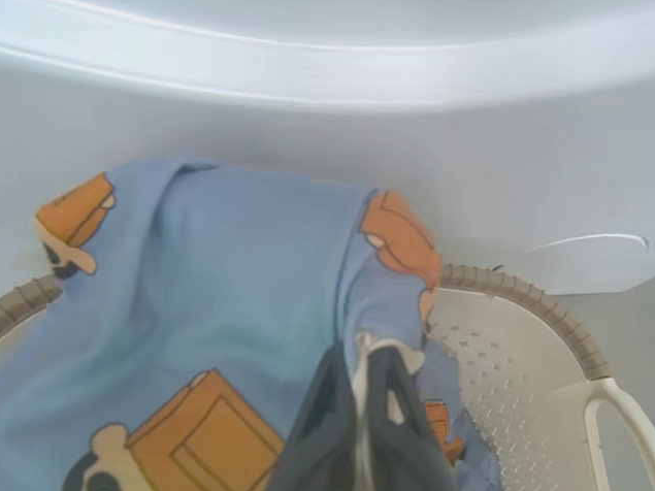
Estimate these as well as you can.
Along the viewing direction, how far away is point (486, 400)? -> 11.4 in.
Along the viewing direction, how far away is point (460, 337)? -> 10.9 in.
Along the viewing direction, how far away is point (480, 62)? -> 6.4 in.
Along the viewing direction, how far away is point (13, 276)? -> 9.7 in.
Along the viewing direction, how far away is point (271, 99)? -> 6.4 in.
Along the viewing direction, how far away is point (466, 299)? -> 10.1 in.
